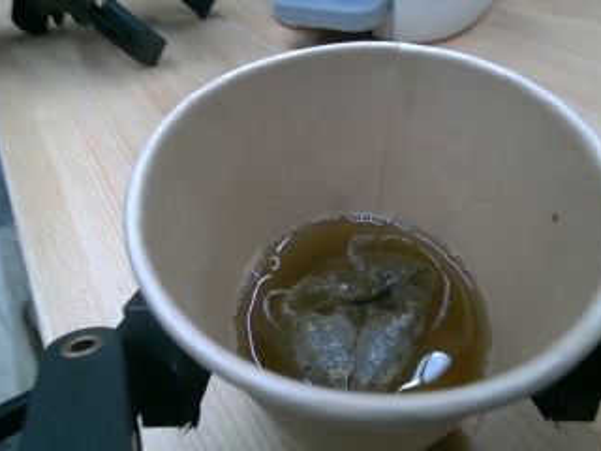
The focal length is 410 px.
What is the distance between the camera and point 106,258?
163 millimetres

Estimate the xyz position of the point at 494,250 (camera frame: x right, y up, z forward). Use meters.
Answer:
(0.044, -0.006, 0.089)

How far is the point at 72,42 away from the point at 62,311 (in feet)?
0.808

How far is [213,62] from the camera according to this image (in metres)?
0.275

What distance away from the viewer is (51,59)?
0.291m

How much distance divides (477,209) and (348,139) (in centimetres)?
3.6

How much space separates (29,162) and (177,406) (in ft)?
0.636

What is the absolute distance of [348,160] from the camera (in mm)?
107

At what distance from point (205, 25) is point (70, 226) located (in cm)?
21.0

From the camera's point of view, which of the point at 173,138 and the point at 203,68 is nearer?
the point at 173,138

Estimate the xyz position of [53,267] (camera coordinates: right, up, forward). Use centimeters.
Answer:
(-9.7, -1.7, 16.3)

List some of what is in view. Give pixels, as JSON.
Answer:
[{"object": "soaked tea bag", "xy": [357, 320]}, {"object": "cup", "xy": [382, 188]}]

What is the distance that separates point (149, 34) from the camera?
255 millimetres

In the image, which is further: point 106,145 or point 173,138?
point 106,145

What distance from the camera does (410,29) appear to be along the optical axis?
251 mm

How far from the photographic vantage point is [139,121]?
23.2 cm

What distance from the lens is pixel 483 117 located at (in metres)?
0.085

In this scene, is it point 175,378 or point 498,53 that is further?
point 498,53
